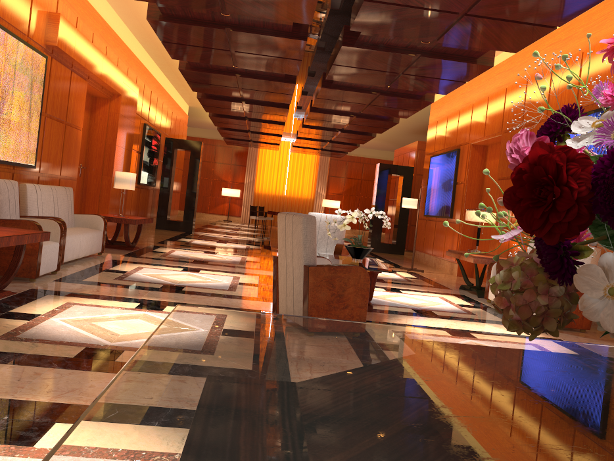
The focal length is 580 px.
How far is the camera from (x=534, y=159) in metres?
0.66

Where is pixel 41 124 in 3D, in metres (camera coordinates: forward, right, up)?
(7.69, -3.50, 1.40)

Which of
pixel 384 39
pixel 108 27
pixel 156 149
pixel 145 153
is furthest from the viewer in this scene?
pixel 156 149

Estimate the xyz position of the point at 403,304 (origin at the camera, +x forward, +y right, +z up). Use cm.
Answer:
(693, 114, -88)

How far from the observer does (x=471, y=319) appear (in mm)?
6410

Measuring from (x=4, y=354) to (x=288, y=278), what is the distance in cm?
219

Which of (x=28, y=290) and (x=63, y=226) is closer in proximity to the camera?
(x=28, y=290)

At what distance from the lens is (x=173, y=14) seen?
767cm

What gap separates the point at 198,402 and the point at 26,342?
130 inches

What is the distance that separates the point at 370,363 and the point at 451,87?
30.3 ft

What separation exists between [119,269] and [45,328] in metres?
3.27

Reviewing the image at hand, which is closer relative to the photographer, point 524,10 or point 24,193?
point 524,10

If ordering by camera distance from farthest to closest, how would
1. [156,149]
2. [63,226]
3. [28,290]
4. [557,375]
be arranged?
[156,149] → [63,226] → [28,290] → [557,375]

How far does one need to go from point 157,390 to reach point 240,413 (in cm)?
13

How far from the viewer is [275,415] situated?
753mm

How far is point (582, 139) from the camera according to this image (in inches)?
28.4

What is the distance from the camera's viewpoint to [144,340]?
399cm

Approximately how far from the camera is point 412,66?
28.0 feet

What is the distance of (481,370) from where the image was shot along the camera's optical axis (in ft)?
3.62

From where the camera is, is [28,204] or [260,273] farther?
[260,273]

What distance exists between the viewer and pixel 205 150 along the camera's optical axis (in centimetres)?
2724

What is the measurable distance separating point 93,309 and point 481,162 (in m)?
8.69

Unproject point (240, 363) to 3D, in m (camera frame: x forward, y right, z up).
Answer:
(0.97, -0.11, -0.22)
